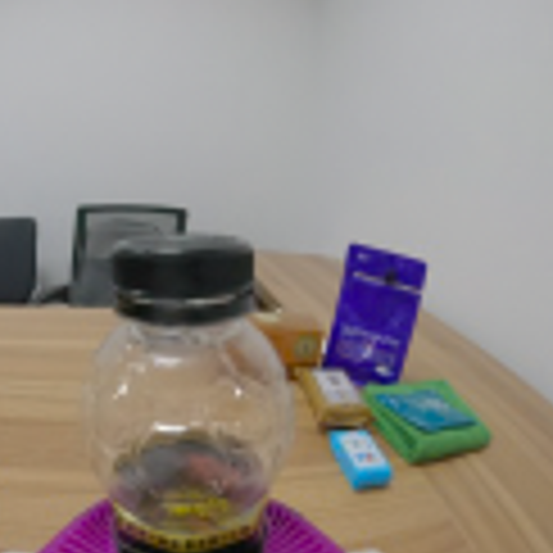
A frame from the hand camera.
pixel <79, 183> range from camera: 164.3 cm
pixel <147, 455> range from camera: 7.9 cm
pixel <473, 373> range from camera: 70.1 cm
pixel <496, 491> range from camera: 35.6 cm
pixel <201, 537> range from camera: 8.5 cm
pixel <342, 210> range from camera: 168.9 cm
